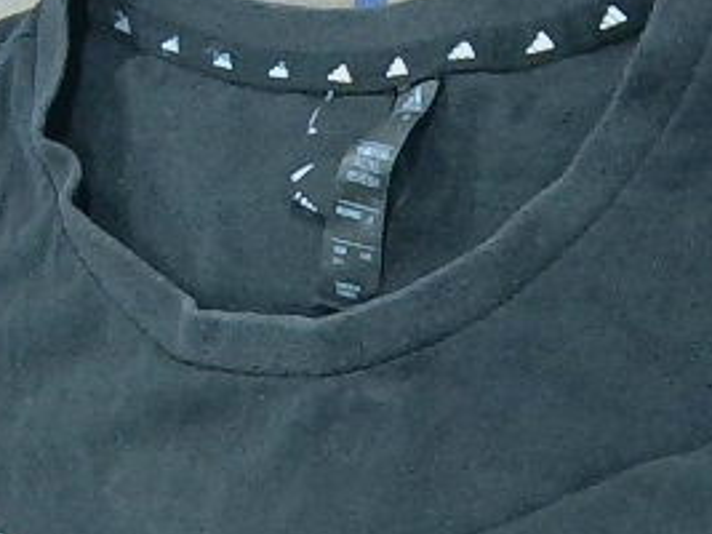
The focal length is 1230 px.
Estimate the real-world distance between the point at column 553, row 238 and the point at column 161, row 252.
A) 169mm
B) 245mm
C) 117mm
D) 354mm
C

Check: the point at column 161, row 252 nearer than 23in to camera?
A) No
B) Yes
B

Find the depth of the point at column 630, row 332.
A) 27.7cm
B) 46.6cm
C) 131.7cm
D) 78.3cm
A

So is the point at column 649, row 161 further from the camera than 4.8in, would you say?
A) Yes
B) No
A

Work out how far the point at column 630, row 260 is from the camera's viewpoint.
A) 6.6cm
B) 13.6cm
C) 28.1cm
C

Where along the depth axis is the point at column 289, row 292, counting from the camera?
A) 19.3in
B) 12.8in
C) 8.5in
B

